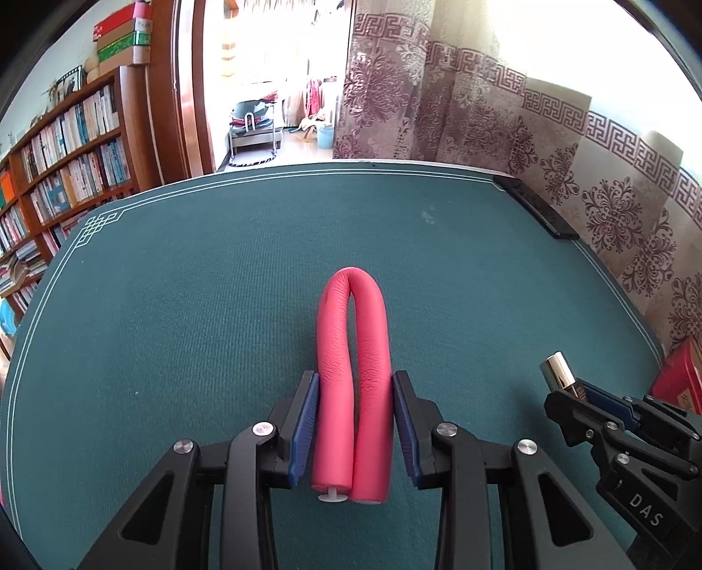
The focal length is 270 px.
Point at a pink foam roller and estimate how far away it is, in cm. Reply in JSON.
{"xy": [342, 468], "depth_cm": 8.3}
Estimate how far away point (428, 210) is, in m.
0.29
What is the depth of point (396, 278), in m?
0.21
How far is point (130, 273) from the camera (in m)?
0.19
